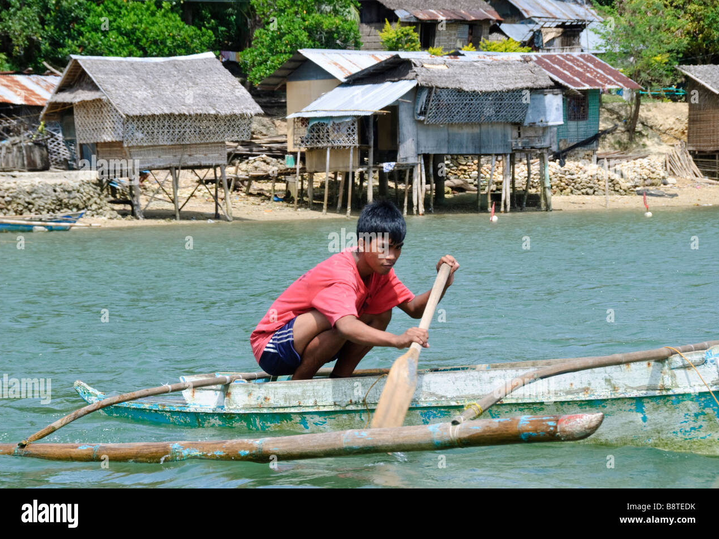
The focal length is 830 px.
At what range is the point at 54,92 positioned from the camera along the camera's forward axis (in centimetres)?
2199

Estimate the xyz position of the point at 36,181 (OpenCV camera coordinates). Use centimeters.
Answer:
(-810, -222, 2071)

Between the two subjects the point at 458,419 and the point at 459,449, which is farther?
the point at 459,449

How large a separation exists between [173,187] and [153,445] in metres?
17.9

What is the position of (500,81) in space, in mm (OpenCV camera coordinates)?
(3926, -5222, 22958)

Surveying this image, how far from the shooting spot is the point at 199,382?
17.9 ft

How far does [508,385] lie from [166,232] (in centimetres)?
1612

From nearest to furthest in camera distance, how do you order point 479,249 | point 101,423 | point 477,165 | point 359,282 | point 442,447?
1. point 442,447
2. point 359,282
3. point 101,423
4. point 479,249
5. point 477,165

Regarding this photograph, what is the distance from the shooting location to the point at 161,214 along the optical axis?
75.7 ft

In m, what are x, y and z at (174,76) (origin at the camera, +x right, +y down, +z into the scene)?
(-4.74, -4.94, 21.15)

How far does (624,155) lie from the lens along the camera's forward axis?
96.3 ft

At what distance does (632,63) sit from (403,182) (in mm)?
10375

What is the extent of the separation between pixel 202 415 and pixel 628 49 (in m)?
29.6

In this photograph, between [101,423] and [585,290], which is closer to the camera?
[101,423]

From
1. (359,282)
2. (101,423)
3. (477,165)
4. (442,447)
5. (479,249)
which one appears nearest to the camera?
(442,447)

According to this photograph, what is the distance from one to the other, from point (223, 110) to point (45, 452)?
17.1 meters

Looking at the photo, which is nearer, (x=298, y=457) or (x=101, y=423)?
(x=298, y=457)

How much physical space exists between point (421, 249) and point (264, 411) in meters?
11.3

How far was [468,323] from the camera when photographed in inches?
376

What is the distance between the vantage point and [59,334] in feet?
30.2

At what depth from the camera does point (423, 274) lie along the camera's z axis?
13.2 m

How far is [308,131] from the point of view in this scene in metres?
23.4

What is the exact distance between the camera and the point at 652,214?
22.9 m
